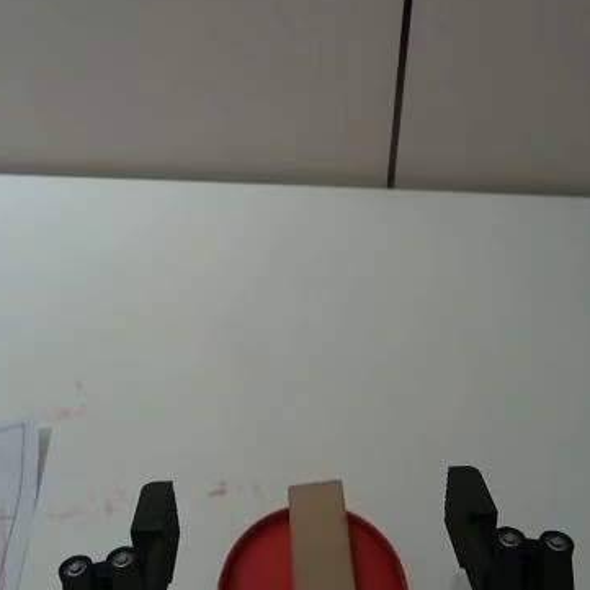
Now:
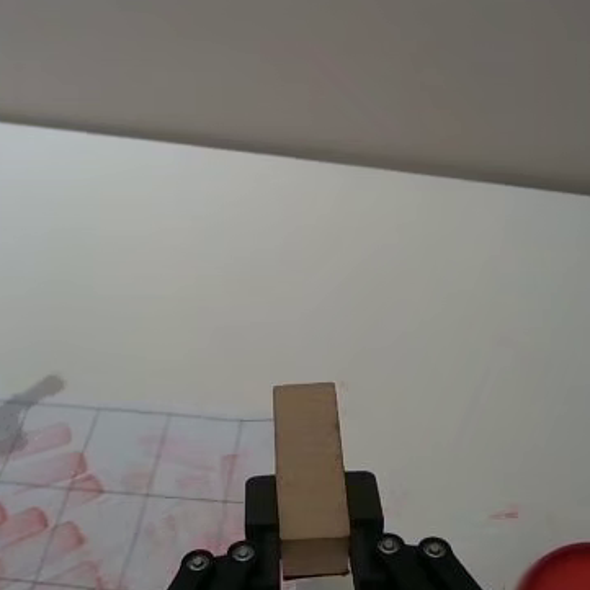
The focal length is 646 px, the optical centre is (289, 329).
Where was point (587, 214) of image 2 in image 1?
[314, 202]
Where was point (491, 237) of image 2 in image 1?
[223, 231]
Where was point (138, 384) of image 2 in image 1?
out of view
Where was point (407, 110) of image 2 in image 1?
[138, 117]
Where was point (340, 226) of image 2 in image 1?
[77, 235]
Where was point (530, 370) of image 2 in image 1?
[250, 351]
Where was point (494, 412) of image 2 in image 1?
[213, 396]
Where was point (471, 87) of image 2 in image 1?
[190, 90]
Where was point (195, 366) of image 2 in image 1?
out of view
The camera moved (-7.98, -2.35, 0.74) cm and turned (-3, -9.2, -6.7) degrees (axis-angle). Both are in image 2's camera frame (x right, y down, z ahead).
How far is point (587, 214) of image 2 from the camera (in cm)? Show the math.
Same point in image 1: (314, 202)
Lens distortion: small
Corrected for the turn = (314, 202) rotated by (3, 9.2, 6.7) degrees = (437, 173)
Disparity in x = 437 - 587 = -150 px
Pixels from centre = 437 - 289 = 148 px
Depth = (focal length * move right - pixels from centre * move ahead) / disparity = (646 * (-7.98) - 148 * 0.74) / (-150) = (-5155.08 - 109.52) / (-150) = -5264.6 / (-150) = 35.1 cm
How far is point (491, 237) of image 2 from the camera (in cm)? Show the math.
Same point in image 1: (223, 231)
Lens distortion: small
Corrected for the turn = (223, 231) rotated by (3, 9.2, 6.7) degrees = (341, 195)
Disparity in x = 341 - 491 = -150 px
Pixels from centre = 341 - 289 = 52 px
Depth = (focal length * move right - pixels from centre * move ahead) / disparity = (646 * (-7.98) - 52 * 0.74) / (-150) = (-5155.08 - 38.48) / (-150) = -5193.56 / (-150) = 34.6 cm
